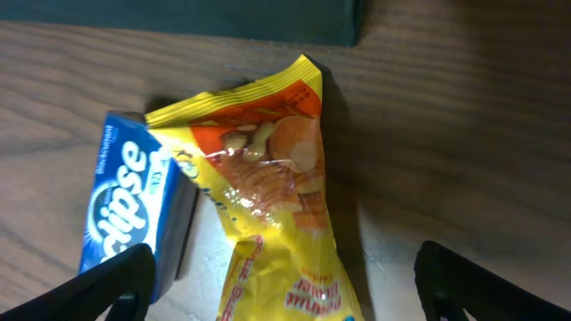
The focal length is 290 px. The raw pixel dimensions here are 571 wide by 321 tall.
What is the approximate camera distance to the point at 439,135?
10.7 cm

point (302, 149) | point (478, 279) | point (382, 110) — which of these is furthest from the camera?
point (382, 110)

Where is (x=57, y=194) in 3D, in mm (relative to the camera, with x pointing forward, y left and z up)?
(156, 122, -19)

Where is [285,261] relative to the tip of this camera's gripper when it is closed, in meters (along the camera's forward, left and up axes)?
(0.005, -0.001, -0.001)

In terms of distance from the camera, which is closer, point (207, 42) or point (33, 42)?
point (207, 42)

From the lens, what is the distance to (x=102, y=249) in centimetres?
12.1

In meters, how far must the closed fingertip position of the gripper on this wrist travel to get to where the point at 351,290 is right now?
0.027

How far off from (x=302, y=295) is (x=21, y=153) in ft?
0.565

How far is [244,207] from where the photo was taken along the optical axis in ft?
0.320

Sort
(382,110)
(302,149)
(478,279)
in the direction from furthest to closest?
(382,110) > (302,149) > (478,279)

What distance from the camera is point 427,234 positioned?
111 mm

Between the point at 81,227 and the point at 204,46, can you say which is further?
the point at 81,227

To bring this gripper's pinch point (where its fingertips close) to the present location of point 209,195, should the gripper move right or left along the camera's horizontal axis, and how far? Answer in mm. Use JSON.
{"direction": "left", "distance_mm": 26}

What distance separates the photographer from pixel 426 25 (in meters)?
0.105

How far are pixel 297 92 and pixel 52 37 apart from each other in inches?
5.36

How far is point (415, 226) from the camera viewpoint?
0.367 ft

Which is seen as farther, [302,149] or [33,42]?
[33,42]

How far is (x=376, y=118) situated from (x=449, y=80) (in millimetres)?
28

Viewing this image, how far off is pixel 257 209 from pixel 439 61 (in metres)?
0.084

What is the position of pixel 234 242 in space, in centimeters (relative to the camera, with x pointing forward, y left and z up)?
(12.7, 2.1, -3.6)

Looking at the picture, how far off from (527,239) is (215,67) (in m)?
0.138

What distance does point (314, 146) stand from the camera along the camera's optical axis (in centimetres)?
9.1

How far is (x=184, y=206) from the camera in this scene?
4.91 inches

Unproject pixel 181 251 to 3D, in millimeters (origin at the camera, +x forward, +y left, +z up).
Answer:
(136, 48, -43)

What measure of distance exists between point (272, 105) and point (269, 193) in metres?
0.031

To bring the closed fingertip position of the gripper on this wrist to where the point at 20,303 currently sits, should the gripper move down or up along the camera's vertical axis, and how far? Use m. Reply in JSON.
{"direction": "down", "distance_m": 0.050}
